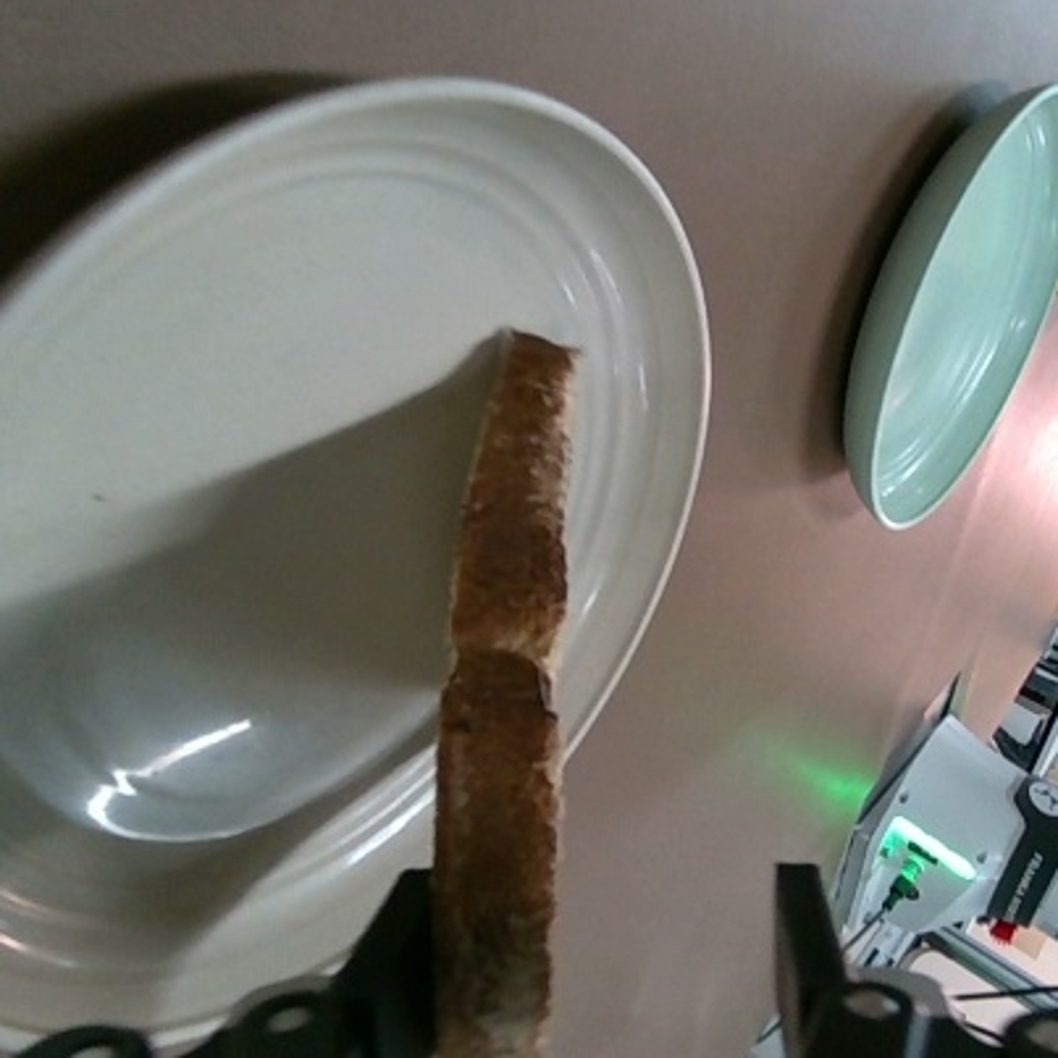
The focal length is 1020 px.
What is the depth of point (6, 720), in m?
0.160
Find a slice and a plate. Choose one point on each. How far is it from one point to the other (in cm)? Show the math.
Slice: pixel (500, 757), depth ≈ 15.4 cm
Plate: pixel (148, 550), depth ≈ 17.1 cm
Offset in the image plane ≈ 7.0 cm
Depth offset = 17.1 - 15.4 = 1.7 cm
Total distance = √(offset in the image plane² + depth offset²) = √(7.0² + 1.7²) = 7.2 cm
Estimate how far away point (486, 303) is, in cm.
21.6
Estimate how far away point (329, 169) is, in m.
0.165
